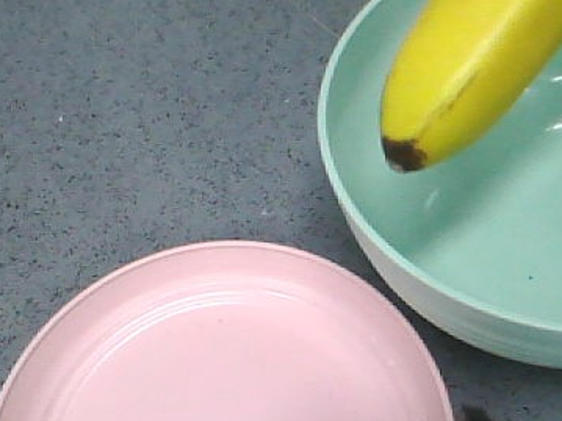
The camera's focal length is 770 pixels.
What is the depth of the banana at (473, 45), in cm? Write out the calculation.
Physical size: about 3.9 cm
Edge pixels: (424, 5), (523, 87)
Size in the image = sqrt((523 - 424)^2 + (87 - 5)^2) = 129 px
Depth = focal length * physical size / size in the image = 770 * 3.9 / 129 = 23.3 cm
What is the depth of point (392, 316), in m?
0.329
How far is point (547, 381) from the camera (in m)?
0.332
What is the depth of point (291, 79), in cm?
44.5
